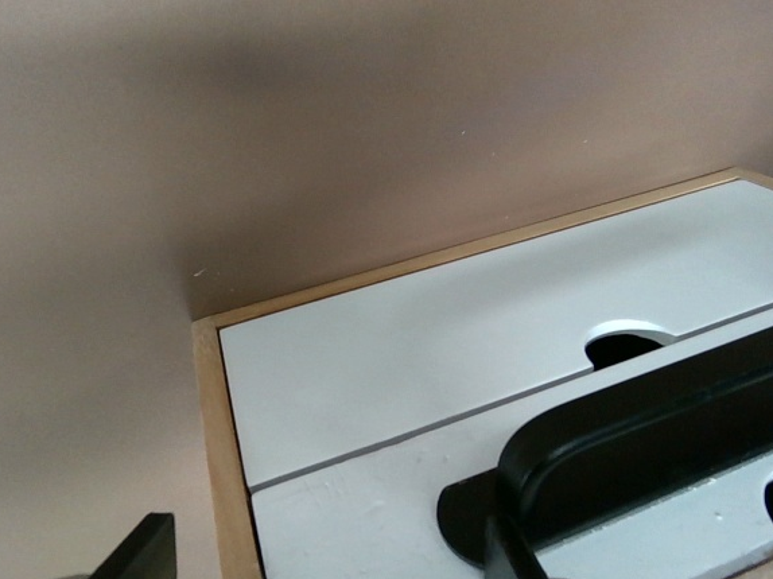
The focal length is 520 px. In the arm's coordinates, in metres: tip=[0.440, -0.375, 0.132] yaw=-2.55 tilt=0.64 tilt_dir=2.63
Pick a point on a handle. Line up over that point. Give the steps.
Handle: at (656, 431)
Going straight down, the gripper lands at: (254, 293)
Gap right in the picture ≈ 0.096 m
Gap up in the picture ≈ 0.030 m, ignoring height (the point only appears below the landing spot because of the viewpoint)
Picture right, in the arm's axes = (cos(yaw), sin(yaw)) = (cos(-2.55), sin(-2.55)) = (-0.830, -0.558)
Picture up, in the arm's axes = (-sin(yaw), cos(yaw)) = (0.558, -0.830)
Move = gap right × picture right + gap up × picture up = 0.096 × (-0.830, -0.558) + 0.030 × (0.558, -0.830) = (-0.063, -0.078) m
Goal = tip + move = (0.440, -0.375) + (-0.063, -0.078) = (0.377, -0.453) m
Distance to move = √((-0.063)² + (-0.078)²) = 0.100 m
Already lined up (within 0.02 m)? 0.100 ≥ 0.02, so no
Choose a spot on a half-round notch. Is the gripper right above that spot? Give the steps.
Half-round notch: at (622, 350)
Going straight down, the gripper lands at: (254, 293)
Gap right in the picture ≈ 0.139 m
Gap up in the picture ≈ 0.006 m, ignoring height (the point only appears below the landing spot because of the viewpoint)
Picture right, in the arm's axes = (cos(yaw), sin(yaw)) = (cos(-2.55), sin(-2.55)) = (-0.830, -0.558)
Picture up, in the arm's axes = (-sin(yaw), cos(yaw)) = (0.558, -0.830)
Move = gap right × picture right + gap up × picture up = 0.139 × (-0.830, -0.558) + 0.006 × (0.558, -0.830) = (-0.112, -0.083) m
Goal = tip + move = (0.440, -0.375) + (-0.112, -0.083) = (0.328, -0.458) m
Distance to move = √((-0.112)² + (-0.083)²) = 0.139 m
Lined up (within 0.02 m)? 0.139 ≥ 0.02, so no
